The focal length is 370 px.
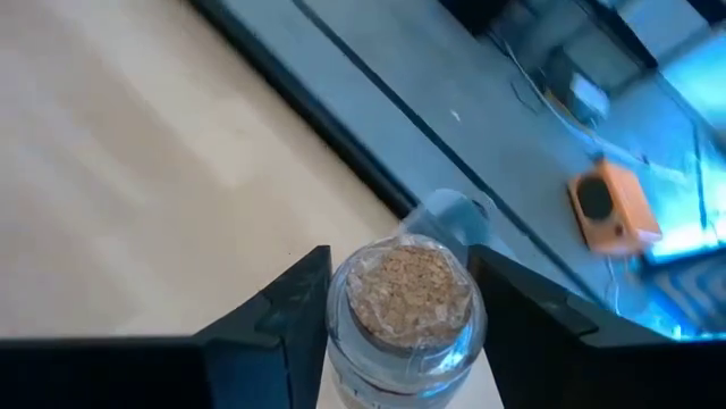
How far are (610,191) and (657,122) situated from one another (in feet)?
7.660

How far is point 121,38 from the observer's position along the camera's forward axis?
11.51 inches

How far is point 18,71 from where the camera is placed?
9.66 inches

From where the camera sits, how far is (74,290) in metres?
0.208

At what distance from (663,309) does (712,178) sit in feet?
7.478

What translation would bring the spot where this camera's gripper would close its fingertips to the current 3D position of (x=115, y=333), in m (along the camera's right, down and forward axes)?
(-0.152, 0.056, 0.099)

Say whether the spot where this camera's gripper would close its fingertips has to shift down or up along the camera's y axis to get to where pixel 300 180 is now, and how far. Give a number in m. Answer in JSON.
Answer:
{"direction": "up", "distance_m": 0.039}

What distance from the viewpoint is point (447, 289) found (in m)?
0.084

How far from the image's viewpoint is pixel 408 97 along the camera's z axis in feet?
6.237

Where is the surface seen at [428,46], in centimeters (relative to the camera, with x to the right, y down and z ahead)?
(40.3, -96.1, 222.6)

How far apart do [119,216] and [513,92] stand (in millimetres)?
2657

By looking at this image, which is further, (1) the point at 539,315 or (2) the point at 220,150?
(2) the point at 220,150

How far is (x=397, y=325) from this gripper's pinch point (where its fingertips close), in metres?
0.030

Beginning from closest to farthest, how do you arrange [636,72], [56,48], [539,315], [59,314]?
[539,315], [59,314], [56,48], [636,72]

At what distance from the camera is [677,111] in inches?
161.36

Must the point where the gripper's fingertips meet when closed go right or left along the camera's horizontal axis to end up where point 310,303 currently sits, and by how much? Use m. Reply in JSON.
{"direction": "left", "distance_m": 0.021}

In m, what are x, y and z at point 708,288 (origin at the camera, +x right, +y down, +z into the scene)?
(1.949, 0.473, 2.044)

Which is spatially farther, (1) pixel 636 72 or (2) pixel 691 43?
(1) pixel 636 72

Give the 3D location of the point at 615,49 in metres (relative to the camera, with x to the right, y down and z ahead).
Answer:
(2.453, -1.494, 3.512)

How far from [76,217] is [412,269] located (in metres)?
0.233

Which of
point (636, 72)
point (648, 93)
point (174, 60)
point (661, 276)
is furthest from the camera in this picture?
point (648, 93)

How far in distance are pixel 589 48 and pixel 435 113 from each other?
231.1 cm

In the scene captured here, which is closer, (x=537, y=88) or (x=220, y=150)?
(x=220, y=150)

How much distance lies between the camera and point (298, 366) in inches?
2.80

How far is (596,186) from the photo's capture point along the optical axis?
2.121 meters

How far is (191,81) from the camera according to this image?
0.306 metres

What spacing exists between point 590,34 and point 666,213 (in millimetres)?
1759
